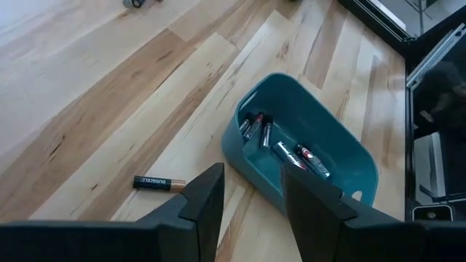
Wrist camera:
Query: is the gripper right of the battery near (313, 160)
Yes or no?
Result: no
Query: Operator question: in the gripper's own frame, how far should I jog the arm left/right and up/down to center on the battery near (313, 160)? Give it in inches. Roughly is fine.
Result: To center the battery near (313, 160) on the tool axis, the gripper moves 3 inches right and 3 inches down.
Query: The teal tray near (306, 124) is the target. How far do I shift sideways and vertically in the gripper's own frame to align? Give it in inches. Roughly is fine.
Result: Move the gripper 3 inches right and 1 inch down.
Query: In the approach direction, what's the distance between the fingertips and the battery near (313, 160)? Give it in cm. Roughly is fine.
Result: Something like 15 centimetres.
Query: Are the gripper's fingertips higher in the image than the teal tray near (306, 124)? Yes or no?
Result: No.
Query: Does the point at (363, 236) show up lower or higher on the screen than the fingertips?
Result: In the image, the point at (363, 236) appears lower than the fingertips.
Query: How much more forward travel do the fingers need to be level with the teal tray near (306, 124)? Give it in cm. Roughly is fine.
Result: Close to 16 centimetres.
